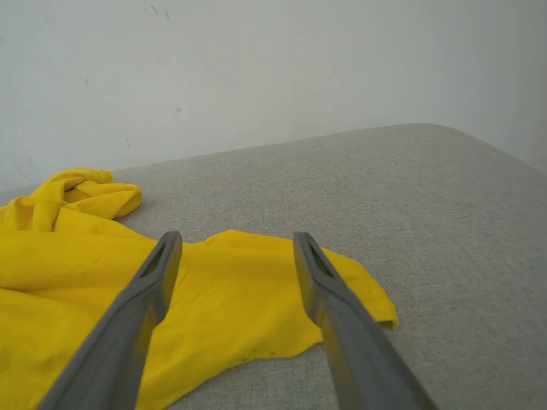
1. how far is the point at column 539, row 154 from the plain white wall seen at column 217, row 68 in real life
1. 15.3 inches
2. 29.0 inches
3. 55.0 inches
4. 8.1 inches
2
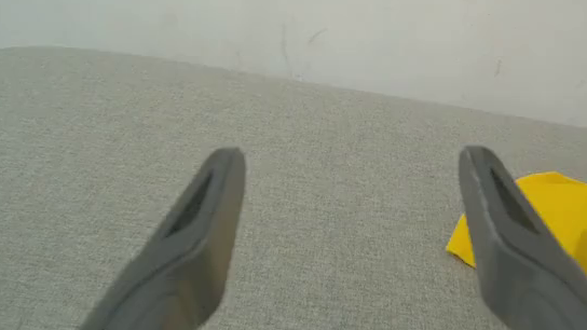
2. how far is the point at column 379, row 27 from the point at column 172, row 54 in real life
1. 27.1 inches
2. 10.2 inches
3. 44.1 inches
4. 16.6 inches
2
